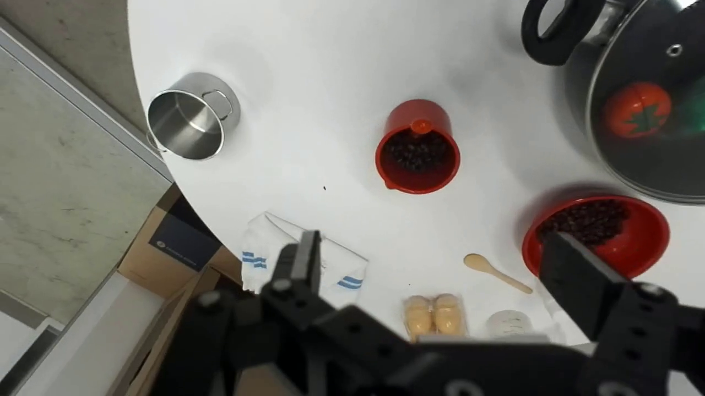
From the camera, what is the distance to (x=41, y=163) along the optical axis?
182.8 centimetres

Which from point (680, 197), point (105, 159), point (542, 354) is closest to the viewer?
point (542, 354)

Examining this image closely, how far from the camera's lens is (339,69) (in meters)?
0.48

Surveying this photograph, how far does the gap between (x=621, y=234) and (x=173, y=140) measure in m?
0.61

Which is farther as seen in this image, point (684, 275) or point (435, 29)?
point (684, 275)

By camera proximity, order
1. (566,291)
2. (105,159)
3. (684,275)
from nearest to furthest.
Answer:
(566,291), (684,275), (105,159)

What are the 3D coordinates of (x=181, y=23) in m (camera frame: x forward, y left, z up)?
(0.474, 0.199, 0.205)

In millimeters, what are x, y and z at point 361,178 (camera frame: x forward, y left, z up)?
(575, -13, 28)

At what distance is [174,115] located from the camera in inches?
20.95

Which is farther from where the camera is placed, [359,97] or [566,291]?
[359,97]

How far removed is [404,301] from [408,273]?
78 millimetres

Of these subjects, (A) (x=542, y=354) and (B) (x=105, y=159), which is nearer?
(A) (x=542, y=354)

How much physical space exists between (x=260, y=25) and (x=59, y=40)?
1426 millimetres

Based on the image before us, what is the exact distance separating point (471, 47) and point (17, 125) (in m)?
2.00

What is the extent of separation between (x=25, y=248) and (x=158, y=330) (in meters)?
1.79

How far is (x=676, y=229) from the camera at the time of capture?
55.2 cm

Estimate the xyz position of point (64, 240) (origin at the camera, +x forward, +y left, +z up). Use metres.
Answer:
(2.163, 1.538, -0.225)

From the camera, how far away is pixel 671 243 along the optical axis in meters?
0.57

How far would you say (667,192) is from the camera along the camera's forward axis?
1.298 ft

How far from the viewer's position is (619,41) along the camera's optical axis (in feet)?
1.34

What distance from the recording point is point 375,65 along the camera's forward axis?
1.544ft

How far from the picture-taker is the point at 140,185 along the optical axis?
1.83 meters

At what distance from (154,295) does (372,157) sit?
99.0cm
